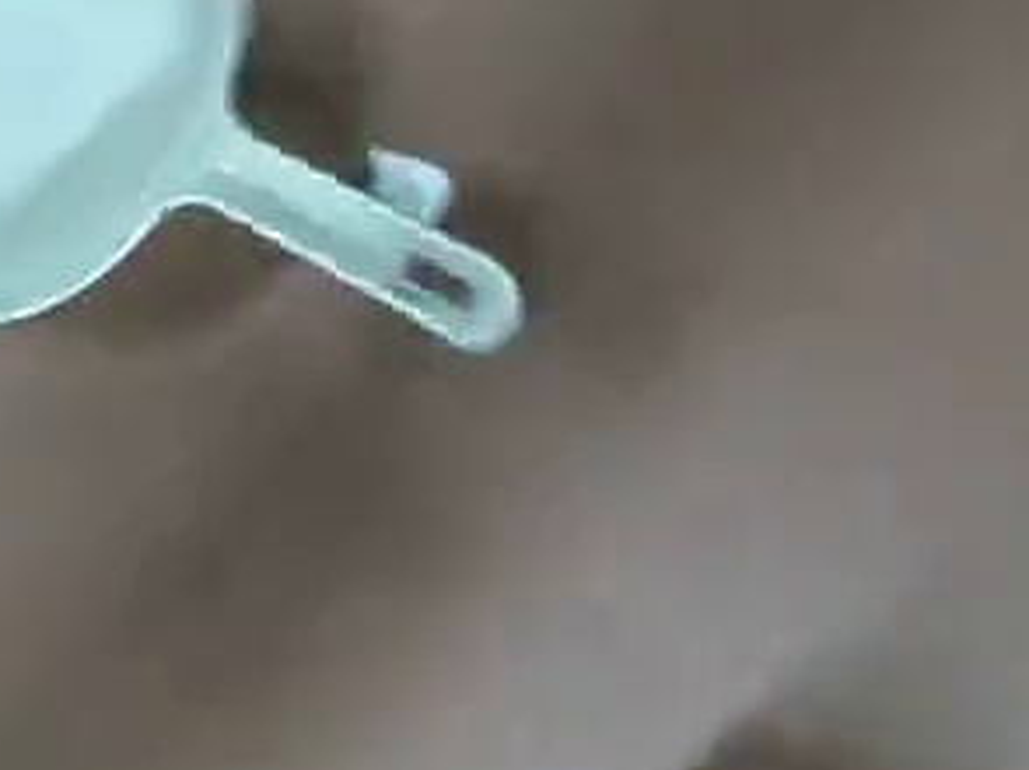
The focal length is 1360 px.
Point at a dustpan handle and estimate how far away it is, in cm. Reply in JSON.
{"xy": [442, 285], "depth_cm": 47.7}
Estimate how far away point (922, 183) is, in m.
0.547
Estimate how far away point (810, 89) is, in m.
0.541
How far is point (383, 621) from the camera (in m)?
0.566
